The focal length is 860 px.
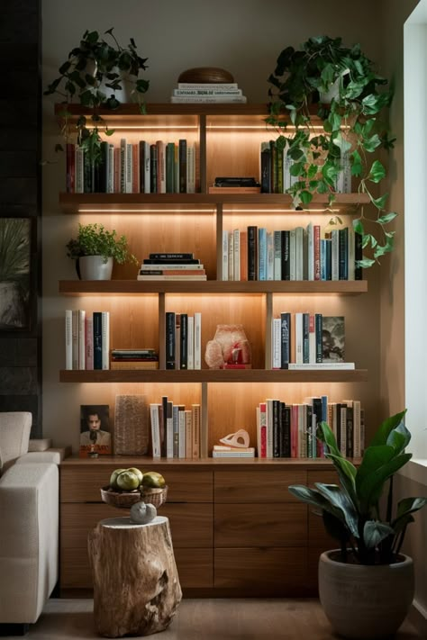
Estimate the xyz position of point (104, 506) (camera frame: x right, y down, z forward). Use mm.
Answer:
(-491, 843, 3871)

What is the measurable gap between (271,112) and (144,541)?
2.00 metres

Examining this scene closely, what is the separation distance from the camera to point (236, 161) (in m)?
4.28

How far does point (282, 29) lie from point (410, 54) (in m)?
0.78

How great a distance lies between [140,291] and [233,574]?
1.36 metres

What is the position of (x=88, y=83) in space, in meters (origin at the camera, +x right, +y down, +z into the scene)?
(-0.58, -1.09, 3.95)

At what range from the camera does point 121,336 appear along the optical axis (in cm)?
426

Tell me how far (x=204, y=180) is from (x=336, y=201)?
0.63 metres

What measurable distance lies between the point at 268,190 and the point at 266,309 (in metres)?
0.56

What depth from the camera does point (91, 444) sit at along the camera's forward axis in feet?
13.6

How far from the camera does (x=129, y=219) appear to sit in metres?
4.29

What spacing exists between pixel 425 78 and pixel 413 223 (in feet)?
2.12

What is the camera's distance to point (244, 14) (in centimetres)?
430

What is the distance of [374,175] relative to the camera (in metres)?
3.92

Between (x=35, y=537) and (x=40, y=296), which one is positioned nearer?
(x=35, y=537)

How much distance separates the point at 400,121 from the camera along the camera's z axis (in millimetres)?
3832

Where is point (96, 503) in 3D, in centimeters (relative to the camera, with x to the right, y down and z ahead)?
(-53, 83, 387)

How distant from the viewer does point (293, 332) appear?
4062mm

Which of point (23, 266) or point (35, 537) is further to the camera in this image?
point (23, 266)

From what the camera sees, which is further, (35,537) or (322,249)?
(322,249)

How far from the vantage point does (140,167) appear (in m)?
4.08
